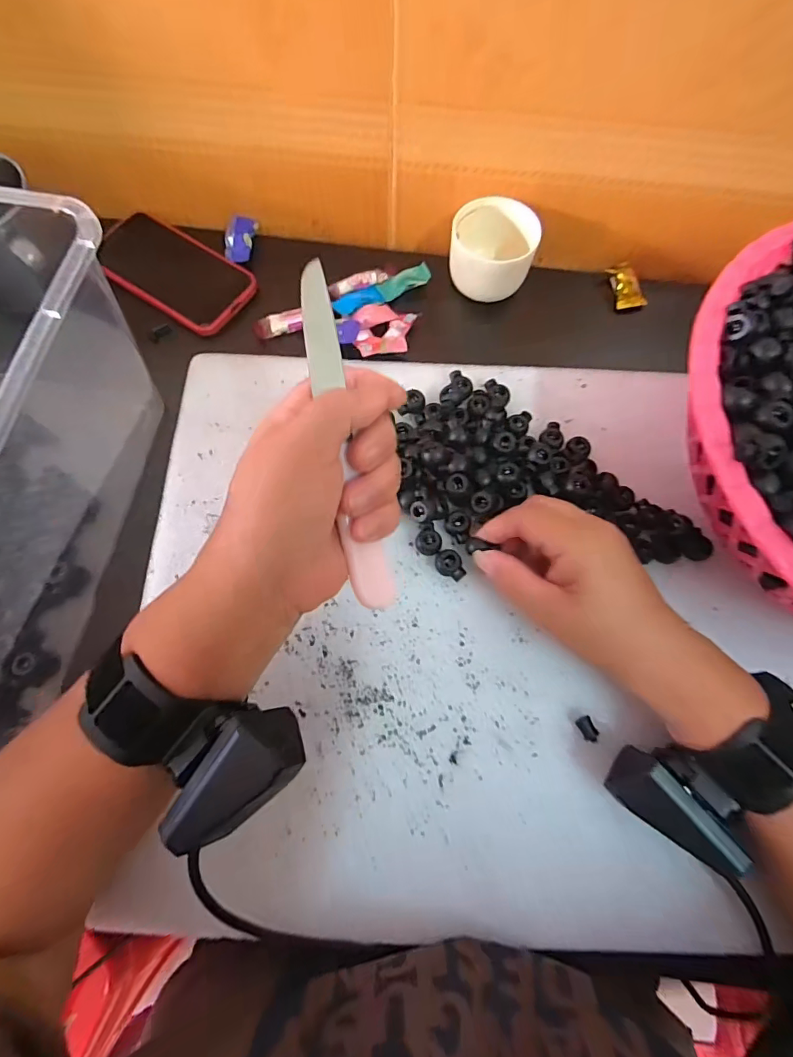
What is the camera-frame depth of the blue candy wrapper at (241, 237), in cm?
42.4
